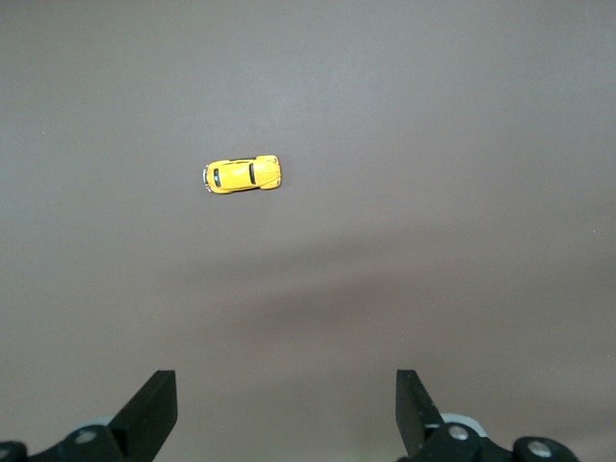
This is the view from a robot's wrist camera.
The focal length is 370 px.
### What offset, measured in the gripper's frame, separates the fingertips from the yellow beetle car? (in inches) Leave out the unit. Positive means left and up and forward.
[3.9, 4.5, 14.5]

